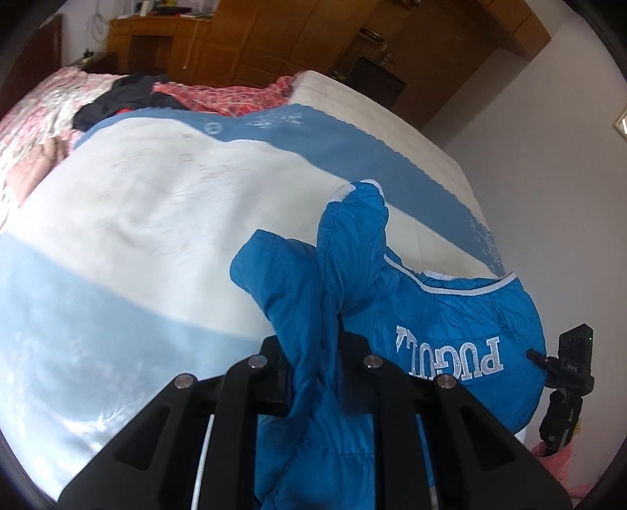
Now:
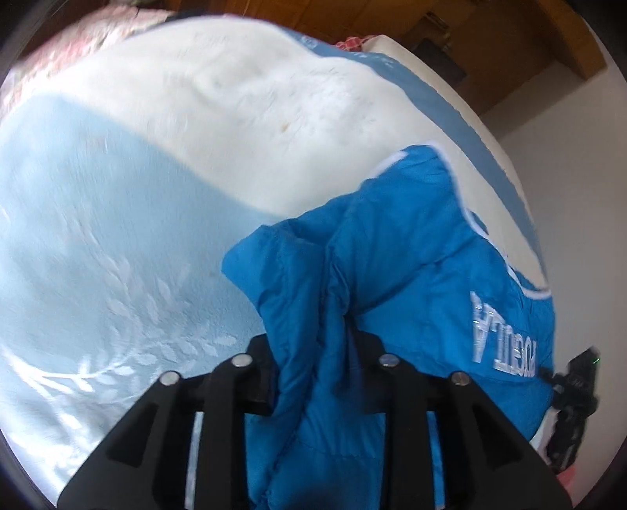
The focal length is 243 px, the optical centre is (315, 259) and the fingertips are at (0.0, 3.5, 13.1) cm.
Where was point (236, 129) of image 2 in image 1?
[152, 259]
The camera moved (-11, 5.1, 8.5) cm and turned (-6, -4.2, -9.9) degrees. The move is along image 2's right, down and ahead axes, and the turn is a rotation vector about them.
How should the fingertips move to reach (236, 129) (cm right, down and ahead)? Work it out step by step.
Match in image 1: (152, 259)
Lens distortion: too large to triangulate
Depth by eye: about 17.2 cm
Right of the camera: about -6.6 cm
Down from the camera: about -10.7 cm
Offset = (right, down, depth) - fingertips = (-6.6, -10.7, 17.2) - (0.0, 3.5, 13.1) = (-6.6, -14.2, 4.1) cm
Is that point where the fingertips would close? no
